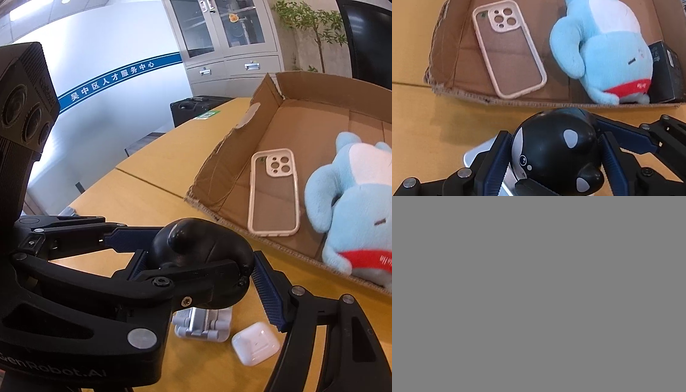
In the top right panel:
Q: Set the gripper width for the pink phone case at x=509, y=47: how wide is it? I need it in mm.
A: I'd estimate 78 mm.
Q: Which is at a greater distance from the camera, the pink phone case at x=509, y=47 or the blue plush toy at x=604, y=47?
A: My answer is the pink phone case.
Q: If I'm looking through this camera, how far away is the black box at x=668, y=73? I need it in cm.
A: Close to 27.9 cm.
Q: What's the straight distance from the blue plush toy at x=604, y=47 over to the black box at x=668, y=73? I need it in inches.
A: The distance is about 4.9 in.
